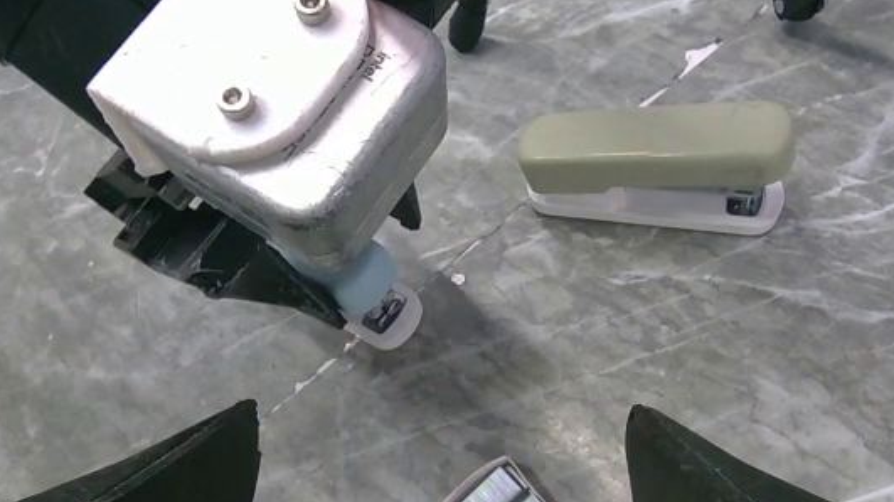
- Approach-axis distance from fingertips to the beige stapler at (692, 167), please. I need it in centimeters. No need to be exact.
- 12 centimeters
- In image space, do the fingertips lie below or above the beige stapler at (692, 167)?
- below
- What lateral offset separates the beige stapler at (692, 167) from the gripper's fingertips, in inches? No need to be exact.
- 4 inches right
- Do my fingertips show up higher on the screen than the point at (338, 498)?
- yes
